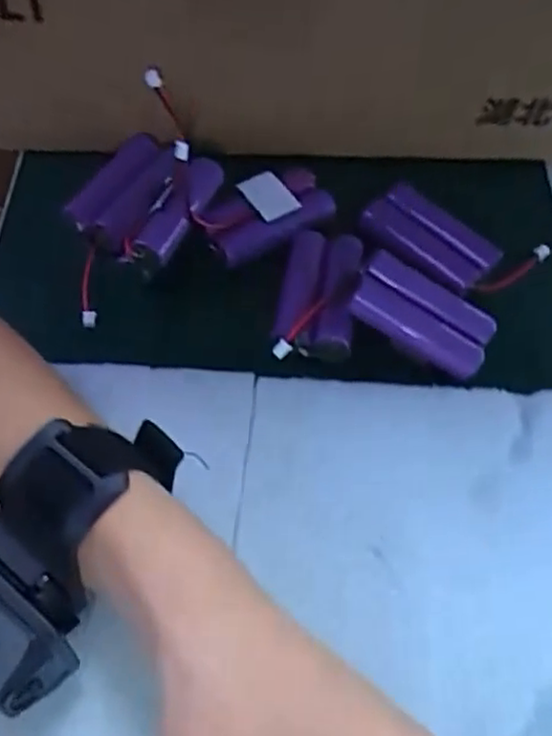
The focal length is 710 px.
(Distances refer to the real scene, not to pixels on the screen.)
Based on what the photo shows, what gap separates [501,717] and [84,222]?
0.282m

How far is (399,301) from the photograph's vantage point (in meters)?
0.324

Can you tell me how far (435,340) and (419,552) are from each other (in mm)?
99

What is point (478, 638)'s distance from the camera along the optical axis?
0.263m

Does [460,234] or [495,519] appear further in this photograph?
[460,234]

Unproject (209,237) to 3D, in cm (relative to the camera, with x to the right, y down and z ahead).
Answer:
(-3.3, -6.4, 35.2)

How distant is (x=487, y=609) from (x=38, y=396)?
0.609 feet

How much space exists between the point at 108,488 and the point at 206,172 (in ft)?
0.643

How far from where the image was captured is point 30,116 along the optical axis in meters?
0.364

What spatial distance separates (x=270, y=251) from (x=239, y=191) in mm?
35

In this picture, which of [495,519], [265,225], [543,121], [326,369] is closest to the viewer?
[495,519]

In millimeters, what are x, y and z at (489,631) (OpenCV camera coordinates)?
(79, 98, 264)

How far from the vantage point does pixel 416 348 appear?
32.2cm

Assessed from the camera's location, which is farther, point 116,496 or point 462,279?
point 462,279

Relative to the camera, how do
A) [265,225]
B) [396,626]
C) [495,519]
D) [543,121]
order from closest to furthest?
1. [396,626]
2. [495,519]
3. [265,225]
4. [543,121]

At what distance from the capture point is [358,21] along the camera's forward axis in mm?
420

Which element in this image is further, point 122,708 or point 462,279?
point 462,279

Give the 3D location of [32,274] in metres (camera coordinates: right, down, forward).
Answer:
(-0.170, -0.065, 0.488)

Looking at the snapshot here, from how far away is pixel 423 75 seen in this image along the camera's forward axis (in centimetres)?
50.5

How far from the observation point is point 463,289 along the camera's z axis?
1.135ft

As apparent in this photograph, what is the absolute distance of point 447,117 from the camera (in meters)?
0.579

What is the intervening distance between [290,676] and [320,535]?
0.296ft

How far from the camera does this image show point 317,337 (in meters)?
0.324
